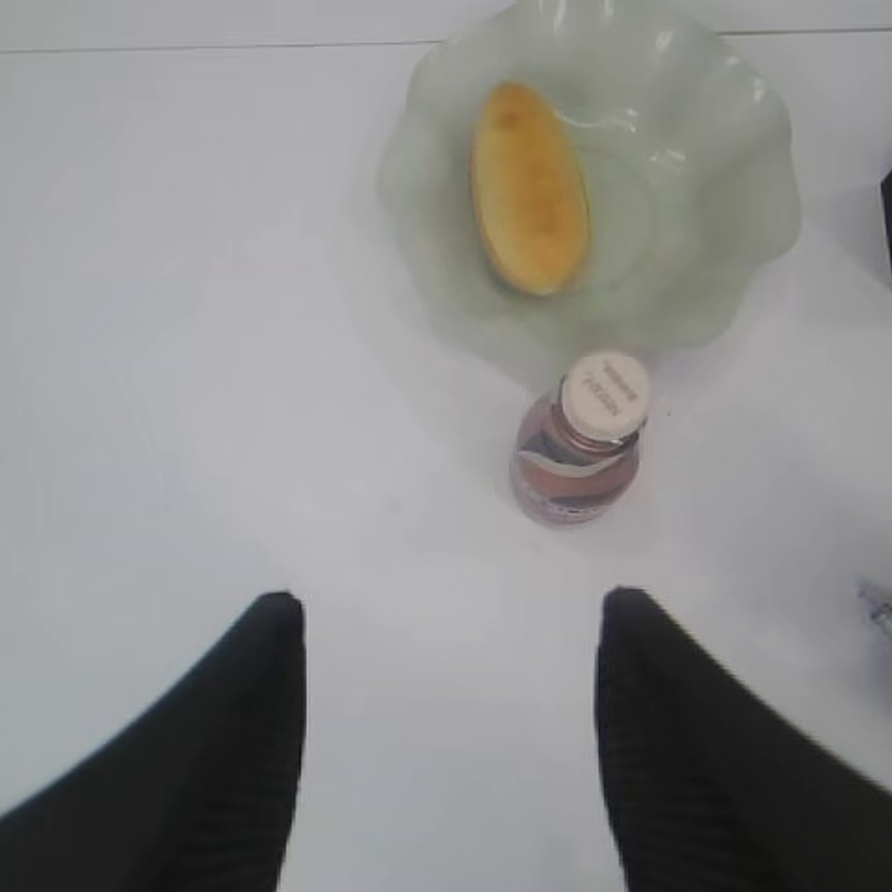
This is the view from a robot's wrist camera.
Q1. Where would the coffee land, bottom or top, once the image is given a quarter-turn clockwise?
A1. Bottom

Q2. Suppose the image is mirrored so that its left and right trade places. Is the plate seen at x=729, y=225 then on the right or left side?
A2. Left

Q3. For 'the gripper does not have the coffee on its ___ side' to be accurate in the camera view, which word goes in the blank, left or right?
A3. Left

Q4. If the image were rotated by four quarter turns, would the plate seen at x=729, y=225 sit on the left or right?
A4. Right

